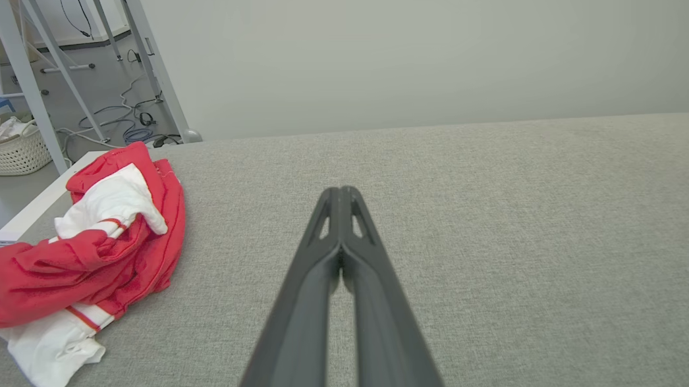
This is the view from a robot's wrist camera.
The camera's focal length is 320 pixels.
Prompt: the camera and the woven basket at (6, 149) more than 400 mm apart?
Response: yes

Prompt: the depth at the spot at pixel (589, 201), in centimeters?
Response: 31.4 cm

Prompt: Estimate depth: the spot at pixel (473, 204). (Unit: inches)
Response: 12.5 in

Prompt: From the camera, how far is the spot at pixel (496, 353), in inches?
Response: 8.5 in

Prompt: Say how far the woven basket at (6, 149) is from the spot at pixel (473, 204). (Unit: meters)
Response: 1.441 m

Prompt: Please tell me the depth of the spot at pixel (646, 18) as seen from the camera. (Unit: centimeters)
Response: 53.1 cm

